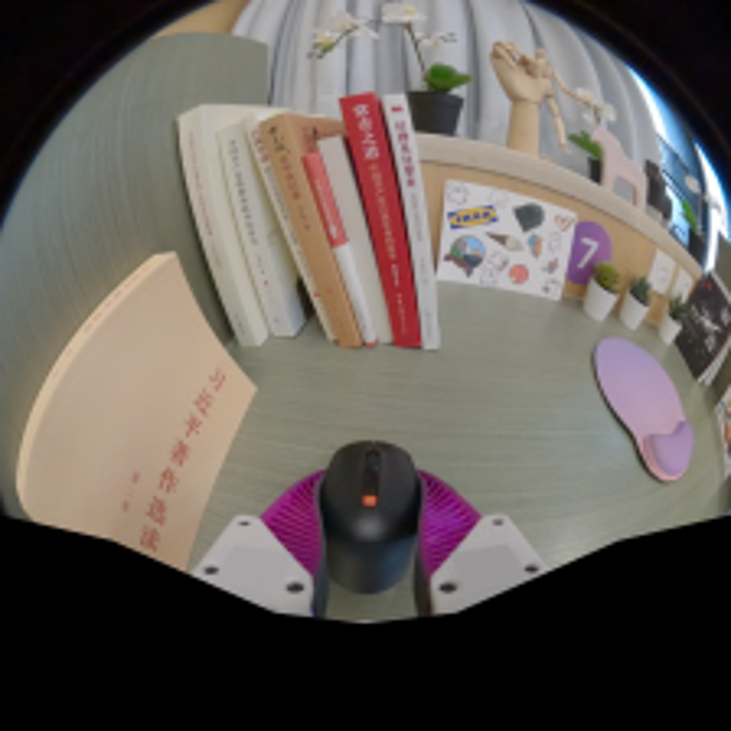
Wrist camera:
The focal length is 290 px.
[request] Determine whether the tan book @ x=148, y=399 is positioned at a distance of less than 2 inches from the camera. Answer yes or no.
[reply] no
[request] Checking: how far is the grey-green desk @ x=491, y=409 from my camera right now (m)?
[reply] 0.243 meters, roughly.
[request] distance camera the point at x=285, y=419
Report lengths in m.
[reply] 0.240 meters or so.
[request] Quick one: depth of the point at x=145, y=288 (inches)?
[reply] Estimated at 5.6 inches.
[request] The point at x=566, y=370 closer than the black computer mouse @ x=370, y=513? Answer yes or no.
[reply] no
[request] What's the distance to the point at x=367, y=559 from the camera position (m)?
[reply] The depth is 0.106 meters.
